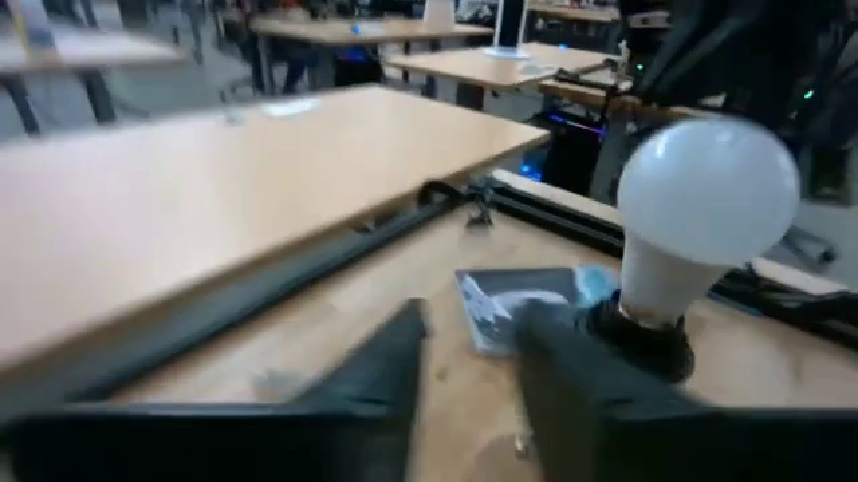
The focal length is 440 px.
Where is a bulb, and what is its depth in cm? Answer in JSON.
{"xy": [707, 194], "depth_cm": 14.3}
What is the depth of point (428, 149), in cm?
107.4
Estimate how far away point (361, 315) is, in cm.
51.3
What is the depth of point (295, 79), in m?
3.20
